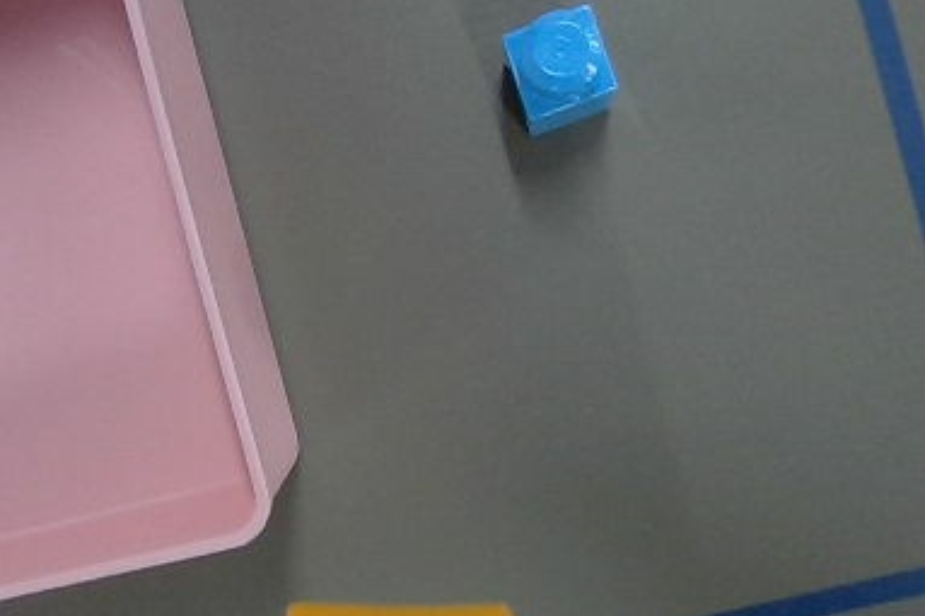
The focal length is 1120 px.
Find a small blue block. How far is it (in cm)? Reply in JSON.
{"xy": [559, 56], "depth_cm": 36.3}
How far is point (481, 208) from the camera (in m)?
0.422
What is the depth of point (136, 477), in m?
0.450
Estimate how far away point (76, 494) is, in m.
0.455
